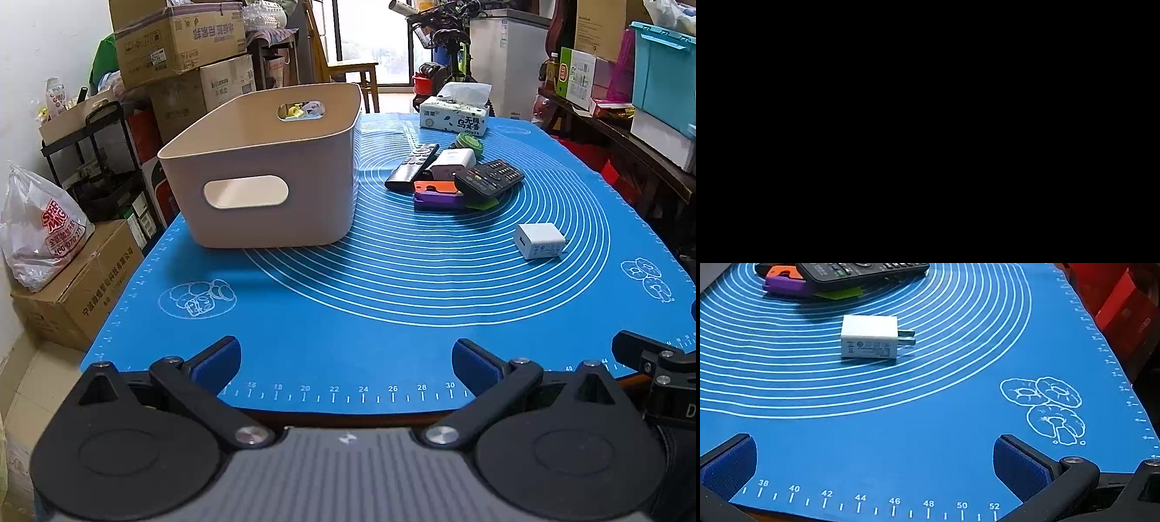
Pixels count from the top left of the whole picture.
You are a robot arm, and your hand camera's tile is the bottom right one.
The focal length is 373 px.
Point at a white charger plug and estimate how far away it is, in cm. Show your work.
Location: (871, 339)
Opposite edges: (841, 336), (914, 338)
Span in pixels = sqrt((914 - 841)**2 + (338 - 336)**2) = 73 px
Real span ~ 6.2 cm
Depth = focal length * real span / span in pixels = 373 * 6.2 / 73 = 31.7 cm
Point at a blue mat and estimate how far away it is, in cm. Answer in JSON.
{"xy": [932, 401], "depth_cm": 26.9}
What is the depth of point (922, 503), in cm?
20.1
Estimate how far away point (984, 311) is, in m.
0.38
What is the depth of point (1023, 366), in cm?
30.5
